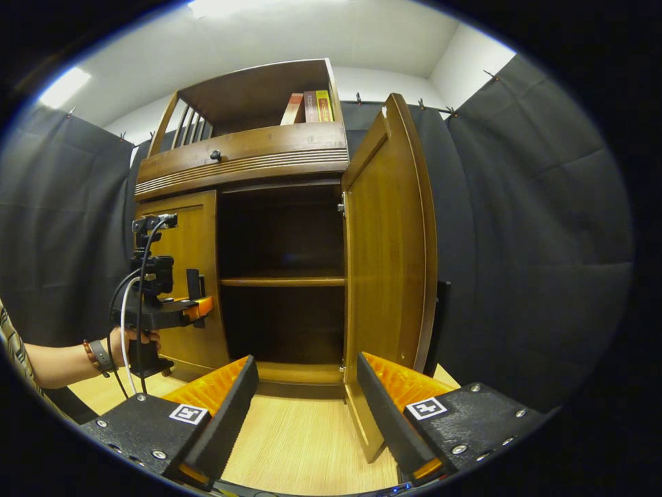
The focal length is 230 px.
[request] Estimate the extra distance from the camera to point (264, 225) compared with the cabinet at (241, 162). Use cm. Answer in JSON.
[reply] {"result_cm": 38.4}
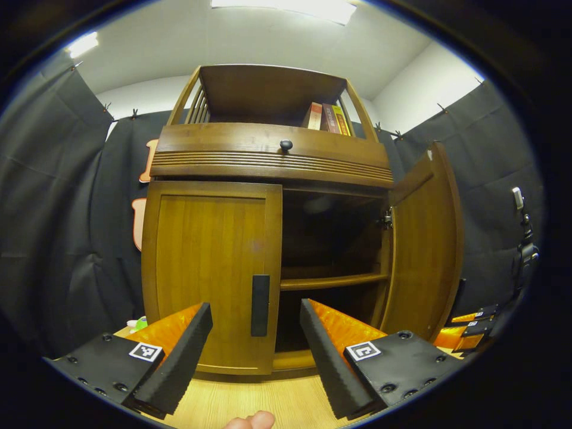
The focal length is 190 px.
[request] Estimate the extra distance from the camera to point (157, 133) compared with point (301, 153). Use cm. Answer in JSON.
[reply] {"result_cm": 44.5}
